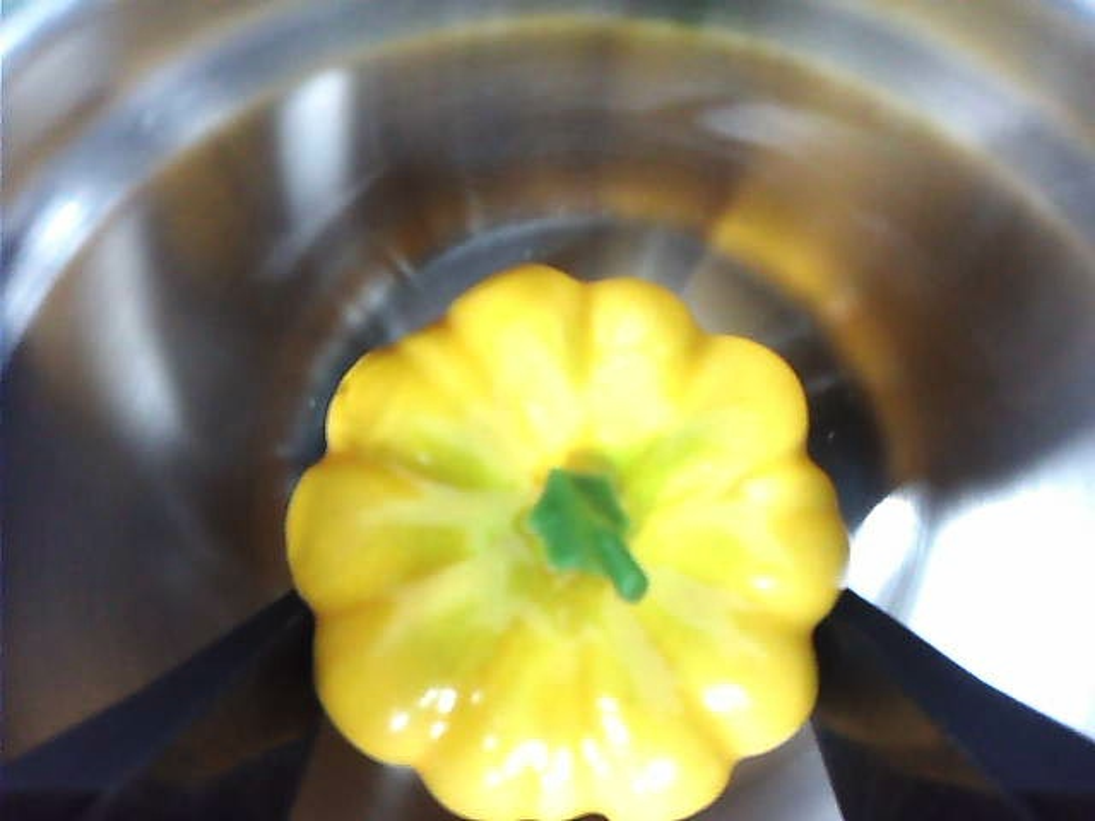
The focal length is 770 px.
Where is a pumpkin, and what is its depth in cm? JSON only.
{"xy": [565, 532], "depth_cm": 8.6}
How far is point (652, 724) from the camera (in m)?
0.09
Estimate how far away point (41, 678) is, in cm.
10.4
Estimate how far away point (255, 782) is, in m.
0.09
